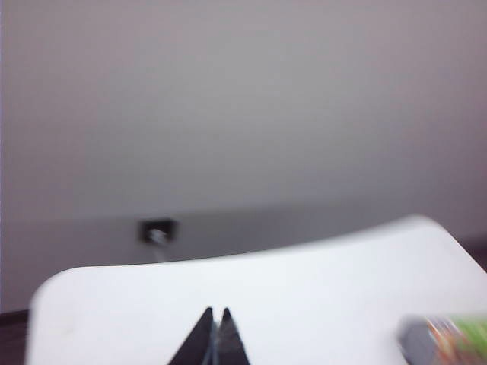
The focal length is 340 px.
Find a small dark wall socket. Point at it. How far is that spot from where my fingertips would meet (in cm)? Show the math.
Where the fingertips would meet: pixel (216, 321), depth ≈ 9.5 cm
Small dark wall socket: pixel (164, 227), depth ≈ 93.4 cm
Ahead = object depth - fingertip depth = 93.4 - 9.5 = 83.9 cm
Right of the fingertips ≈ -22.1 cm
Down from the fingertips ≈ 8.2 cm
Straight-line distance = √(ahead² + right² + down²) = √(83.9² + (-22.1)² + 8.2²) = 87.1 cm
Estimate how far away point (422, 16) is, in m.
0.746
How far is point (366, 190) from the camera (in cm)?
110.2
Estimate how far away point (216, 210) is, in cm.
95.6
